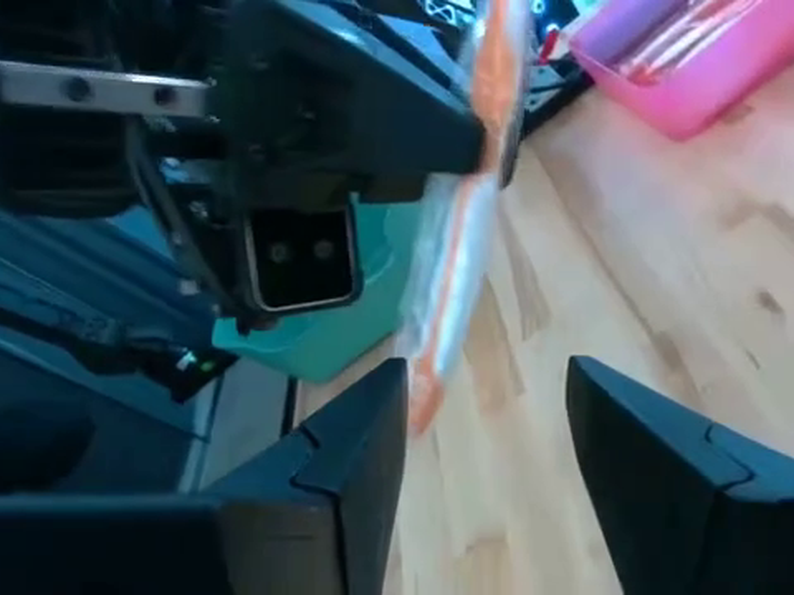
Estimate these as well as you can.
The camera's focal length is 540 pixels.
Q: Is the pink bin at [783, 25] left or right of the gripper, and by how much? A rough figure will do. Write numbers in words.
A: right: twenty-five centimetres
Q: how much further forward from the gripper tips to the pink bin at [783, 25]
A rough figure will do. Write numbers in words.
A: thirty-six centimetres
